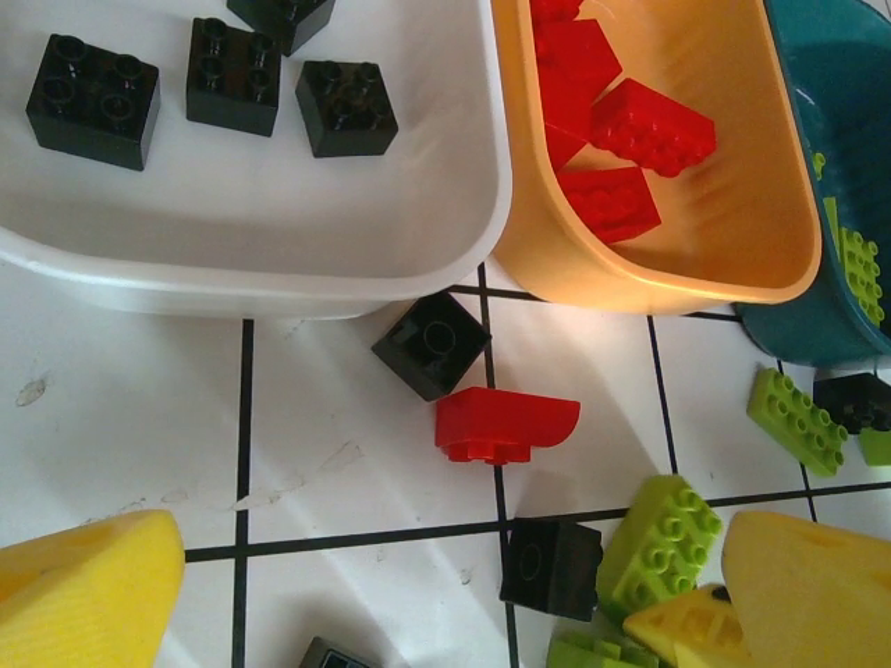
Q: What's the overall length of the lime-green lego at (784,411)? Use cm. Answer in JSON.
A: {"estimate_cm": 6.8}
Q: Kindly provide the distance between the white tray at (233,226) and the red lego at (483,425). Use cm. Answer in JSON.
A: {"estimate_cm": 11.8}
Q: Report the depth value at the green brick at (858,251). Use cm. Answer in JSON.
A: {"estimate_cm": 35.3}
Q: Longest side of the red lego at (483,425) — how long? Use cm. Answer in JSON.
A: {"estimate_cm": 5.1}
Q: From this photo, how wide is the red lego at (483,425)? Use cm. Answer in JSON.
A: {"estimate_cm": 2.7}
Q: distance camera the lime-green lego at (784,411)
Use cm. Answer in JSON.
A: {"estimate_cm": 29.6}
